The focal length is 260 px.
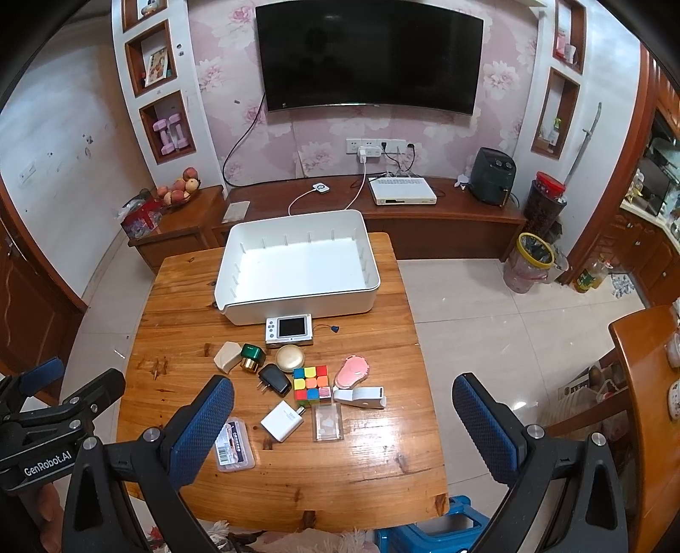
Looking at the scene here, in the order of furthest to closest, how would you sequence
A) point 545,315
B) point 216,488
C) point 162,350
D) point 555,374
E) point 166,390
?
point 545,315 > point 555,374 > point 162,350 > point 166,390 > point 216,488

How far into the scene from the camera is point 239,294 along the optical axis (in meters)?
0.544

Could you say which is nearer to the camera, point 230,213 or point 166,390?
point 166,390

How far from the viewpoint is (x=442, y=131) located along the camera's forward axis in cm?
114.9

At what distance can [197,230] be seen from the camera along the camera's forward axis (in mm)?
1021

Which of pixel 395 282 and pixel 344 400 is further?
pixel 395 282

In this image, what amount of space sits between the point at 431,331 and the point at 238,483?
1083 millimetres

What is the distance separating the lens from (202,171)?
1.154 meters

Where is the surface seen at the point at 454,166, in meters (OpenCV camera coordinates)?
(0.664, -0.807, 1.331)

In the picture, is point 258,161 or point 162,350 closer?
point 162,350

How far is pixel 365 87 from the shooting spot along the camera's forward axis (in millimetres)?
920

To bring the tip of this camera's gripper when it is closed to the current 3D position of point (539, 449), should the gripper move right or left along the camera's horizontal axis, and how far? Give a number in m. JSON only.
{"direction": "right", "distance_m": 0.058}

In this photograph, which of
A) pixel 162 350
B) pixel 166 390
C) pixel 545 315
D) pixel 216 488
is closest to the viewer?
pixel 216 488

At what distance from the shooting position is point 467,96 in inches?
36.00

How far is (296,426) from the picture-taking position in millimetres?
372

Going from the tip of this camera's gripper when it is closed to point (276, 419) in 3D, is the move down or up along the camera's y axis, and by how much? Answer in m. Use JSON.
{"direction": "down", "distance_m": 0.148}

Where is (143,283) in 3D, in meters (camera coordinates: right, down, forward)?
(-1.401, -0.121, 1.450)

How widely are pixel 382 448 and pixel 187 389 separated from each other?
370 mm

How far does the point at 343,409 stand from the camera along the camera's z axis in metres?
0.404

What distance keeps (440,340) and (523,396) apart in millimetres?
522

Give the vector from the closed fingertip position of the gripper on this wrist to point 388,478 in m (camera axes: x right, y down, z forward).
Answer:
(0.067, 0.236, 0.203)

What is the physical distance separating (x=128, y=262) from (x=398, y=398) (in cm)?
224.0

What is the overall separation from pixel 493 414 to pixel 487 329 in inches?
52.23

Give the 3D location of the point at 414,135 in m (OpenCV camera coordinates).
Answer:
(0.384, -0.893, 1.184)

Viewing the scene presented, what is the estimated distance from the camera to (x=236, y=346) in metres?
0.450

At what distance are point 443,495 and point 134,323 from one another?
69.47 inches

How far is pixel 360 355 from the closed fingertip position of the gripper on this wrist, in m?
0.339
